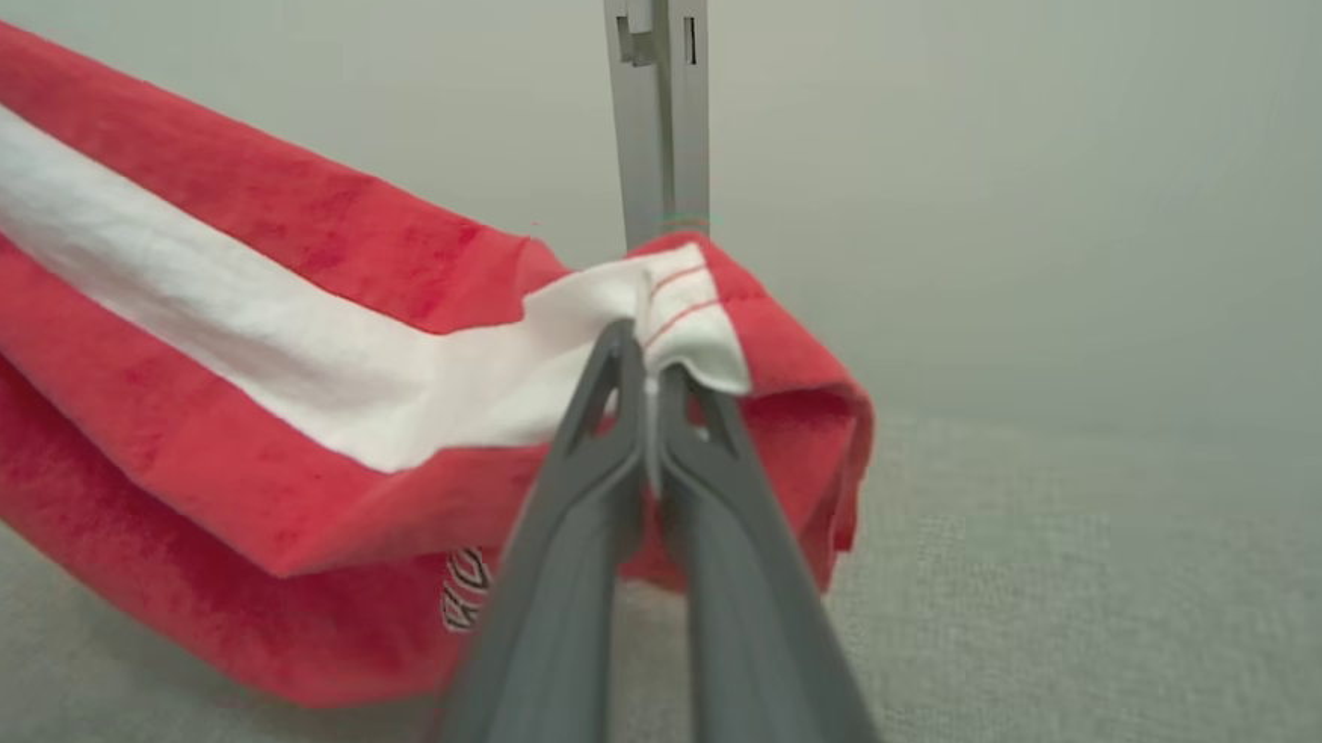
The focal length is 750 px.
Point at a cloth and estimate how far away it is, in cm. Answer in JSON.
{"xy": [221, 358], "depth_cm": 16.1}
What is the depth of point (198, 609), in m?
0.179
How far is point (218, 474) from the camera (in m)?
0.153
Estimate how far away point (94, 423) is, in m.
0.154
